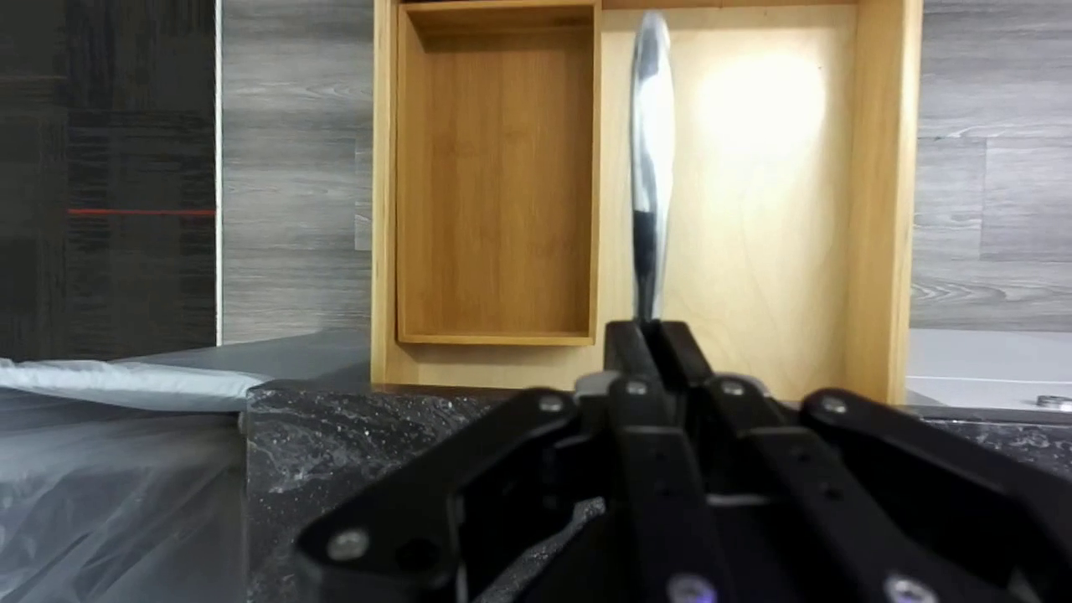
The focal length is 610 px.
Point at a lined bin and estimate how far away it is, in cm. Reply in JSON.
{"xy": [126, 469], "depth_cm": 80.1}
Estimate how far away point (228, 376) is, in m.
0.569
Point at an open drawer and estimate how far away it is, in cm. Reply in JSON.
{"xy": [755, 251], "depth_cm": 50.6}
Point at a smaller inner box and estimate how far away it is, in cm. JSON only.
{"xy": [497, 184], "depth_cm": 51.4}
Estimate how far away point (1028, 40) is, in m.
1.128
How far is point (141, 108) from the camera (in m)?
1.318
